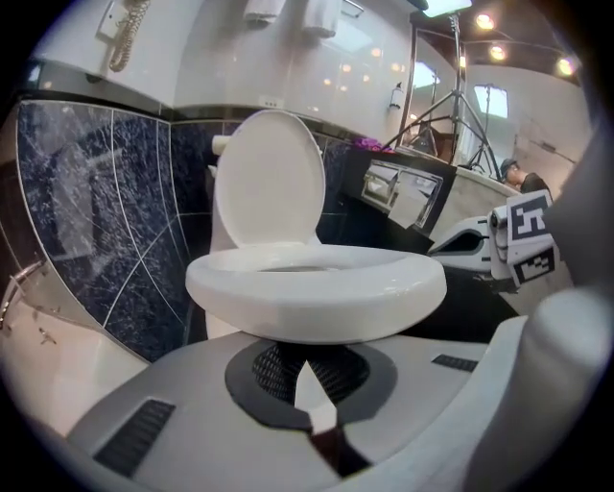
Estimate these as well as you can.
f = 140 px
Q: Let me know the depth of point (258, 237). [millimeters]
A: 471
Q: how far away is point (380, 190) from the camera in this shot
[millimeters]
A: 513
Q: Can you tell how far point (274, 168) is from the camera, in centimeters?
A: 42.0
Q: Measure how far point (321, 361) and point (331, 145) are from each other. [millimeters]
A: 792
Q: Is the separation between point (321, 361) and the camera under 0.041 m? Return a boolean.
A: false
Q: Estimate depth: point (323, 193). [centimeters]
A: 49.4
